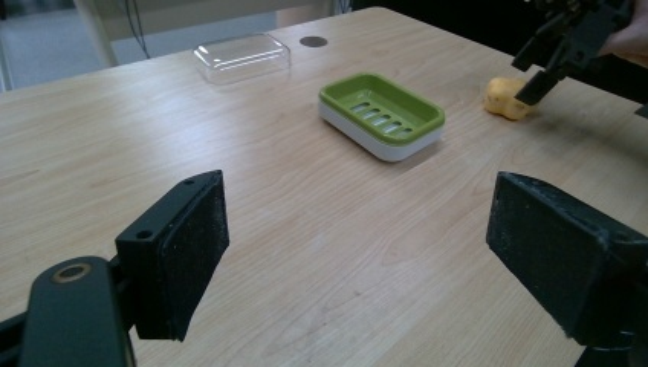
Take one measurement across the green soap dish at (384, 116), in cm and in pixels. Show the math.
True size ≈ 13.8 cm
Edge pixels: (324, 87), (429, 143)
Apparent size = √((429 − 324)² + (143 − 87)²) = 119 px
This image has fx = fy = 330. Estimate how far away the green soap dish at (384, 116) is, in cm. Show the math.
Depth = focal length × true size ÷ apparent size = 330 × 13.8 ÷ 119 = 38.3 cm
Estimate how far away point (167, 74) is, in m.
0.48
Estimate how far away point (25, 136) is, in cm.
36.6
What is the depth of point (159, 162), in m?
0.34
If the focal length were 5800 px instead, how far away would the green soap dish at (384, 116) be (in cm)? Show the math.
Depth = focal length × true size ÷ apparent size = 5800 × 13.8 ÷ 119 = 672.6 cm
